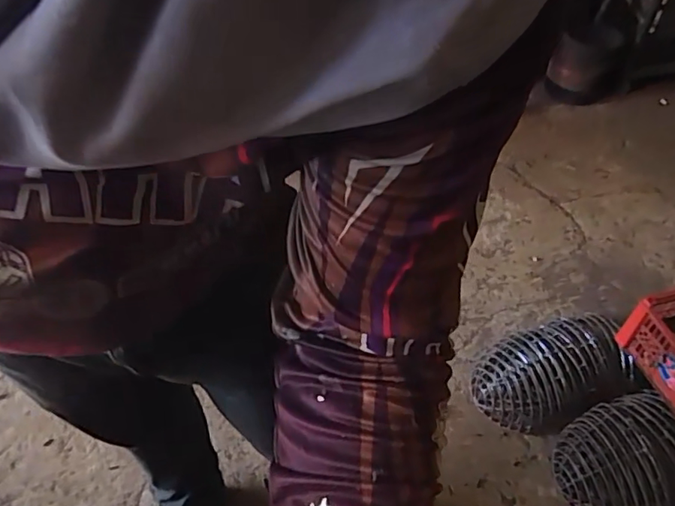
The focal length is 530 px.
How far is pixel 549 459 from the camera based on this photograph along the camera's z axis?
1.107m

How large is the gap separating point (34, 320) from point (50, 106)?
0.220 meters

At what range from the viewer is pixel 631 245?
1.524m

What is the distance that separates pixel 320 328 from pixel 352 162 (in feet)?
0.335

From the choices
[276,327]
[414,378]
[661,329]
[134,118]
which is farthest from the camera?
[661,329]

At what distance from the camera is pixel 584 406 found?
1.118 meters

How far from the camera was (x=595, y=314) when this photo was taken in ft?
4.176

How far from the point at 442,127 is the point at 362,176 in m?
0.040

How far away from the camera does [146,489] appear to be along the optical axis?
110.4cm

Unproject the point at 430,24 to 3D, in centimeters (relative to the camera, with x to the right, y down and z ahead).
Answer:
(3.1, -7.5, 17.5)

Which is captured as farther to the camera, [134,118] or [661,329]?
[661,329]

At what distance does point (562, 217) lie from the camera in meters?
1.603

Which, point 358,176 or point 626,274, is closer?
point 358,176

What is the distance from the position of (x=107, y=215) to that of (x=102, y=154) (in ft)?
0.444

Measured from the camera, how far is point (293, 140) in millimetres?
234

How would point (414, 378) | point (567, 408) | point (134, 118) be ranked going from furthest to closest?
point (567, 408)
point (414, 378)
point (134, 118)

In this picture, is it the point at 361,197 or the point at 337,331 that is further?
the point at 337,331

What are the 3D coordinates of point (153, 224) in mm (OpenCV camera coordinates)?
(-105, -16, 321)

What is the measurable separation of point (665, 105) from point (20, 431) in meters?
2.267

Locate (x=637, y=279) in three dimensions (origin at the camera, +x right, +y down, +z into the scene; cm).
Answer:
(85.3, 7.5, 142.7)

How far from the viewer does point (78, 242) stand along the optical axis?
1.017 feet

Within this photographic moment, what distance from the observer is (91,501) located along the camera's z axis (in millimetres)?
1097

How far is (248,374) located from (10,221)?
0.290 m
